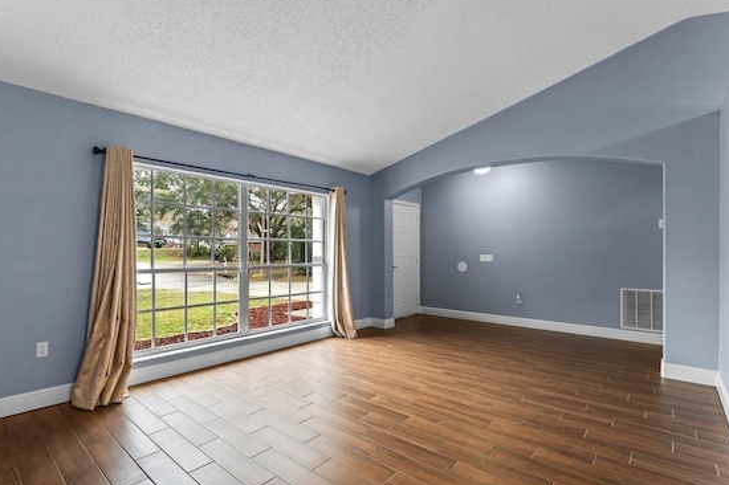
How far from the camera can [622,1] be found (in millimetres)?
3207

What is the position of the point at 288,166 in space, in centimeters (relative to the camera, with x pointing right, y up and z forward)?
(-99, 98, 483)

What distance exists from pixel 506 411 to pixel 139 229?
11.9 ft

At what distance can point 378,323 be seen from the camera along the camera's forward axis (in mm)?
6018

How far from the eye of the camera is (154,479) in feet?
6.40

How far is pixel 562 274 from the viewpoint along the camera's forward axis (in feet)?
18.9

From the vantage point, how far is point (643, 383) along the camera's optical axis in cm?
352

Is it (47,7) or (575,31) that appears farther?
(575,31)

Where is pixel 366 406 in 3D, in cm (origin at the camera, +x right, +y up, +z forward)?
(1, -129, 293)

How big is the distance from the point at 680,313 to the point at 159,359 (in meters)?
4.98

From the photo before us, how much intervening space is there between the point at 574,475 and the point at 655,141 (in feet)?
10.8

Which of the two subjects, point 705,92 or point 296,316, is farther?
point 296,316

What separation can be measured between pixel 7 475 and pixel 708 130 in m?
5.82

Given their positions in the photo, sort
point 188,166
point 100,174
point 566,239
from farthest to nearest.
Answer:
point 566,239
point 188,166
point 100,174

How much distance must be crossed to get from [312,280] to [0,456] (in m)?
3.58

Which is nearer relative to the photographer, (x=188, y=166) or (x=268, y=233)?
(x=188, y=166)

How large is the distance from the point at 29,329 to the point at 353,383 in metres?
2.63

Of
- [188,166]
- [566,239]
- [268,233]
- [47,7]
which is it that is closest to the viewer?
[47,7]

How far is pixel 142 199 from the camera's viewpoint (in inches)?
140

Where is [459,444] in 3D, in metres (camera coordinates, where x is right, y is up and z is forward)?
(0.59, -1.28, 2.36)

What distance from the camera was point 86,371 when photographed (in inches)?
116

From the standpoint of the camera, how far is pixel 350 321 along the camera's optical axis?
5.36 meters

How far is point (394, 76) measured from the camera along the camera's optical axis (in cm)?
356
